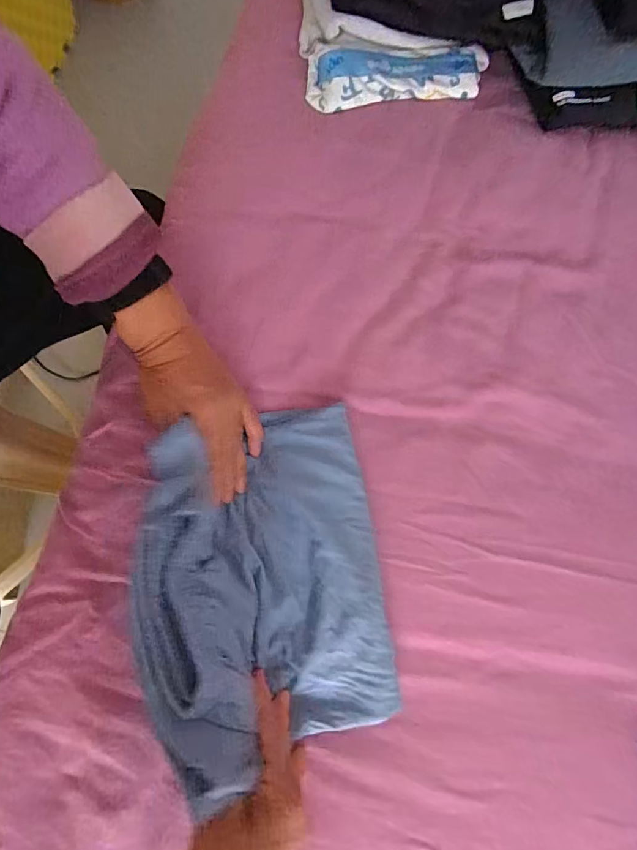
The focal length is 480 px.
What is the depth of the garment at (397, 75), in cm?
53.5
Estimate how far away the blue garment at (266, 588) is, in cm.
35.6
